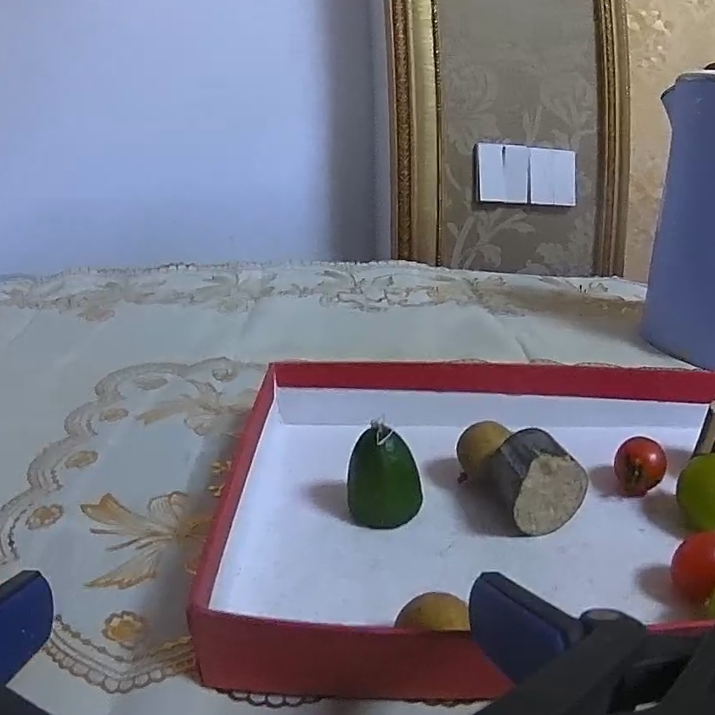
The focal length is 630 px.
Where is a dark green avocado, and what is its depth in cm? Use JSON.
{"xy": [381, 477], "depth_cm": 24.2}
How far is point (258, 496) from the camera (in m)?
0.27
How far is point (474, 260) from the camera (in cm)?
91.1
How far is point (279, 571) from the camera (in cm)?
22.9
